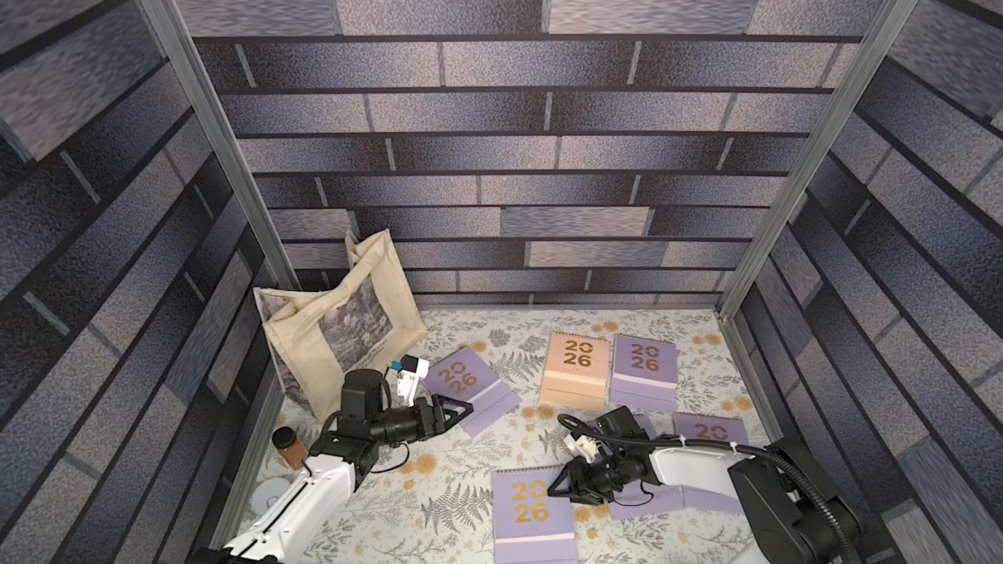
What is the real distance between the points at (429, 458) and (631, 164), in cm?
77.4
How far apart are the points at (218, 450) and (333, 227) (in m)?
0.557
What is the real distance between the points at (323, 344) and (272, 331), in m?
0.126
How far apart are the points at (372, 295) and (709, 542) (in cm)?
85.8
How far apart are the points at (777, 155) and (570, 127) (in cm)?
45.2
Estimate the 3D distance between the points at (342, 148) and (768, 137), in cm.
88.5
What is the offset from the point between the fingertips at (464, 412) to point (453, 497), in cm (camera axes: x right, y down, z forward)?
-2.9, 18.6, 9.8
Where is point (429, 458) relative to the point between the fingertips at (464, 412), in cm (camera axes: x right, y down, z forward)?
-8.7, 12.1, 15.6
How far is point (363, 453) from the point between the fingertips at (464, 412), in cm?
22.1
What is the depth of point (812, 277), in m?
0.947
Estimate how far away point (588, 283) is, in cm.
123.1
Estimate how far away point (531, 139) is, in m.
0.929
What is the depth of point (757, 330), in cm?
115.8
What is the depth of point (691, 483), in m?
0.624
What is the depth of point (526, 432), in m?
0.996
